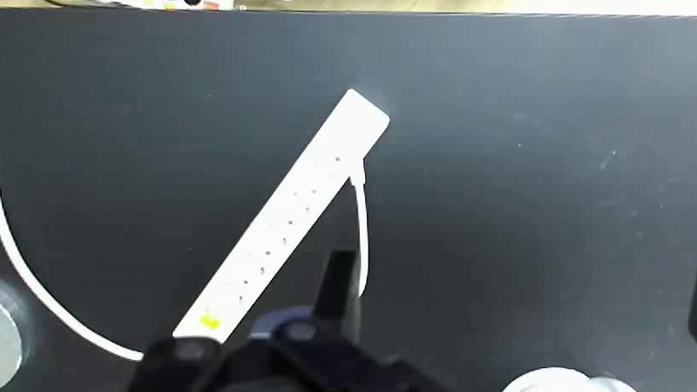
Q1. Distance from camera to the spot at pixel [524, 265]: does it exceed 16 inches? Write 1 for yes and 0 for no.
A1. 1

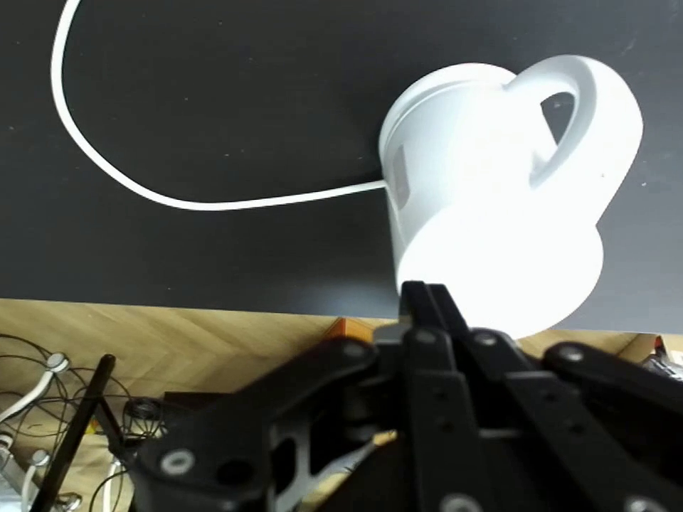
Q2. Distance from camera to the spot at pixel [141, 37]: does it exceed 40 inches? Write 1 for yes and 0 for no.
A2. 0

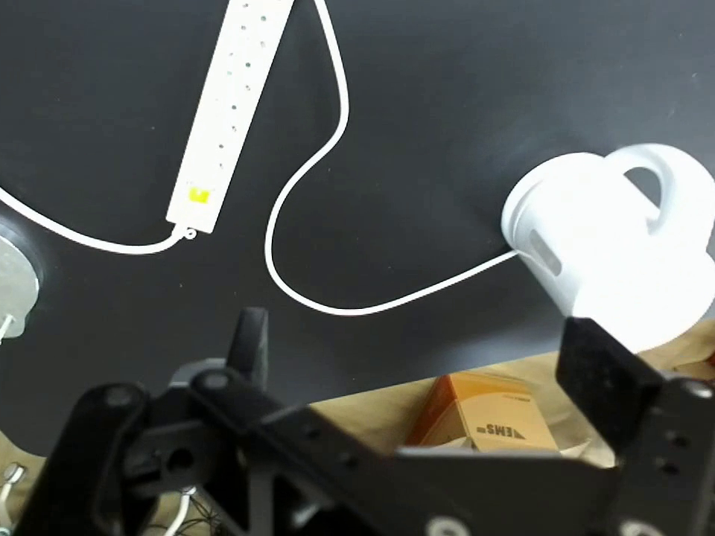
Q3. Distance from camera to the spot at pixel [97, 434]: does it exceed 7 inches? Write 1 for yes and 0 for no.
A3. 0

